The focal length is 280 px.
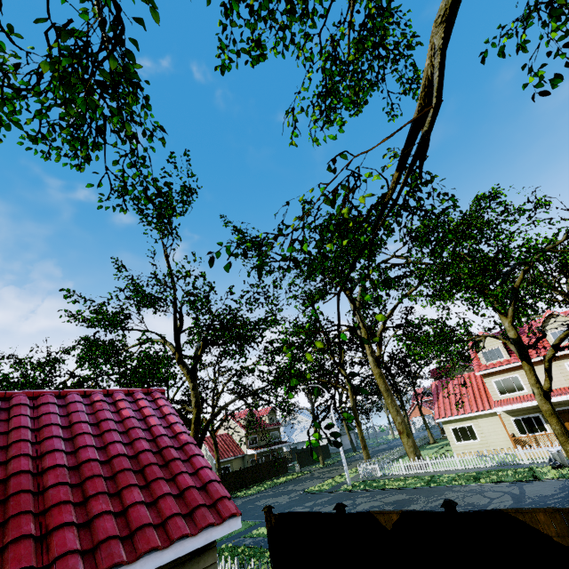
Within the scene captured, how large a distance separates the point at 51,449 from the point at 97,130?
6.16m

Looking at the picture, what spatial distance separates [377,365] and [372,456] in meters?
19.6

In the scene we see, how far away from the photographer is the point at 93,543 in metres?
4.45

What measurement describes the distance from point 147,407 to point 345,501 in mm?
18578

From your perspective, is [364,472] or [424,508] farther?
[364,472]

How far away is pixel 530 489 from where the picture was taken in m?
15.0

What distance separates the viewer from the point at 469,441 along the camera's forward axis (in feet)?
82.4

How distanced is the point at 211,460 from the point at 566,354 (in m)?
41.6

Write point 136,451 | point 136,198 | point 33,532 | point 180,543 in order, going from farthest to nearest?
point 136,198 > point 136,451 > point 180,543 > point 33,532

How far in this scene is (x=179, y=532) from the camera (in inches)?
198

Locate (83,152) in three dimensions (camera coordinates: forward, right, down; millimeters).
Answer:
(7812, -5530, -3625)

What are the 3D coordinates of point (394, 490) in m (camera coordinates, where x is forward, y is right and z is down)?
(20.36, 7.86, 14.73)

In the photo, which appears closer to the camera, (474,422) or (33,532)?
(33,532)

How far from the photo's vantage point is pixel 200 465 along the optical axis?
674 centimetres

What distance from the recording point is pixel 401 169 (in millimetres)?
3613

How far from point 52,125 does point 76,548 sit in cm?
985

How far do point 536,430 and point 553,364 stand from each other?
5297 mm

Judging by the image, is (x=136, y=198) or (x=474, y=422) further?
(x=474, y=422)

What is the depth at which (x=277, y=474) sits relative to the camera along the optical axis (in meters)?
39.1

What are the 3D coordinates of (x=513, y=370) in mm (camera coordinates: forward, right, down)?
(23609, 18998, 7120)

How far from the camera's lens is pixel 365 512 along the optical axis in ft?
25.3

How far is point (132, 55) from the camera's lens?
7.72 feet

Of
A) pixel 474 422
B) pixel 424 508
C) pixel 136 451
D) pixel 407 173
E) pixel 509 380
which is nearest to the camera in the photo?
pixel 407 173
